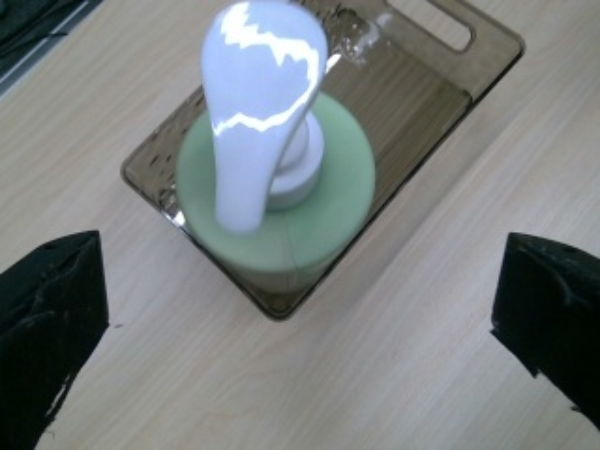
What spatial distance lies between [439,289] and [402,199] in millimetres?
79

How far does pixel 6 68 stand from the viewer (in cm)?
103.8

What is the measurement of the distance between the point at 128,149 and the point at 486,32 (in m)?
0.30

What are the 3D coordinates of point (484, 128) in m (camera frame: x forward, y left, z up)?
(0.369, -0.160, 0.084)

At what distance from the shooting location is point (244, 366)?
12.67 inches

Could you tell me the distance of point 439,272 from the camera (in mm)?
342

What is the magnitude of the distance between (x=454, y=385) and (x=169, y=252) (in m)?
0.25

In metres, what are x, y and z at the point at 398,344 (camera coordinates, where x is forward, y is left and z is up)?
(0.330, -0.077, -0.094)

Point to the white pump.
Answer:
(265, 104)

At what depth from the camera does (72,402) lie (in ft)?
1.02

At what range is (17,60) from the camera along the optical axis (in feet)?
3.42

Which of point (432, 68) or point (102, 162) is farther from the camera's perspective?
point (432, 68)

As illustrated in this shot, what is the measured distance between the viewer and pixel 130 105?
1.198 ft

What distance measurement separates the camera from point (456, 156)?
1.191 ft

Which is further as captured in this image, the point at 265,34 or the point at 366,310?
the point at 366,310

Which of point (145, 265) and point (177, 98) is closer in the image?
point (145, 265)

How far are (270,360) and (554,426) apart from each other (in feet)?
0.71

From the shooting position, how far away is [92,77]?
37.0cm
